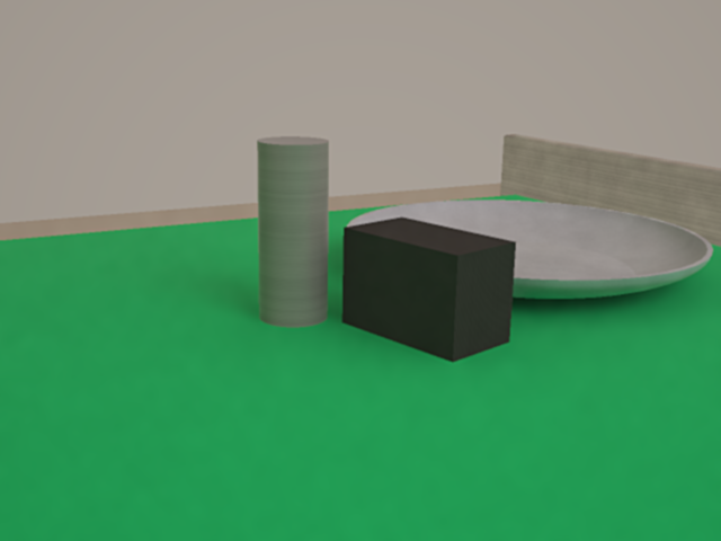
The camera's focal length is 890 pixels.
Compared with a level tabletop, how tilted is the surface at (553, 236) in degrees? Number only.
18
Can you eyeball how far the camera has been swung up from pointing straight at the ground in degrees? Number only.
75
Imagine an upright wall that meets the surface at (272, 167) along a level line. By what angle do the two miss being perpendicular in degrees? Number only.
90
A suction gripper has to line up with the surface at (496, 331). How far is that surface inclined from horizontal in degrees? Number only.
90
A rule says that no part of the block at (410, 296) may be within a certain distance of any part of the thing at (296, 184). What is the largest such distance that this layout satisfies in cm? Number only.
0.8
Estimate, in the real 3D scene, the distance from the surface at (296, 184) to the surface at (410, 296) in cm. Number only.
6.5
